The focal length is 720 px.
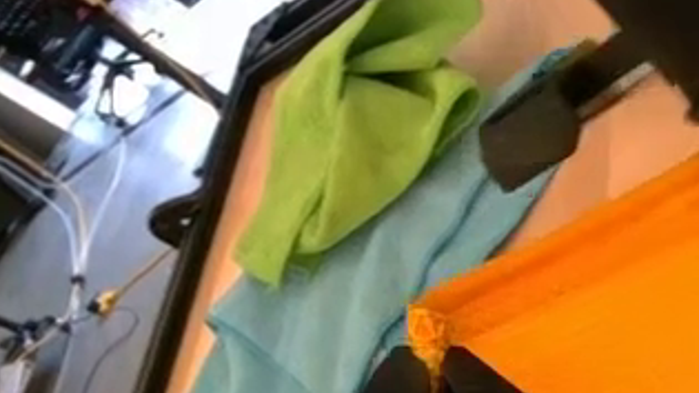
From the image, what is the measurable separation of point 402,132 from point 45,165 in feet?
16.598

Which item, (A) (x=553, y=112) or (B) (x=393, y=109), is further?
(B) (x=393, y=109)

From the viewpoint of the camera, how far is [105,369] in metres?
2.955

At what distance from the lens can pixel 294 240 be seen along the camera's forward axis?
1.574 ft

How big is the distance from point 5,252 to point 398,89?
518.9 centimetres

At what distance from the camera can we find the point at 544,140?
0.674 ft

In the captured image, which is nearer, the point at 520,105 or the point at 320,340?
the point at 520,105

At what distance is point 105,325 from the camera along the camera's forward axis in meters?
3.178

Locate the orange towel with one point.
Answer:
(427, 331)

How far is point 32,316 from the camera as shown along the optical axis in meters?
3.876

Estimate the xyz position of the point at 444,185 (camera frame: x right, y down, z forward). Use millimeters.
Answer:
(56, -6, 426)

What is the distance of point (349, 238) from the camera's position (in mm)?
470

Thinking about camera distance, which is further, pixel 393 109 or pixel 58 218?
pixel 58 218

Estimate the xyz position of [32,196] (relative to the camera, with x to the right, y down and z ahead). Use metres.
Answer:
(-2.131, 0.011, 4.871)

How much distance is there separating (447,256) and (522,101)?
0.654ft

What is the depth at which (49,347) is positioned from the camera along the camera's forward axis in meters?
3.497

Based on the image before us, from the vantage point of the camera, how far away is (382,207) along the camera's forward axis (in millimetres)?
452

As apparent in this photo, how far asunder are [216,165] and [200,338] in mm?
181
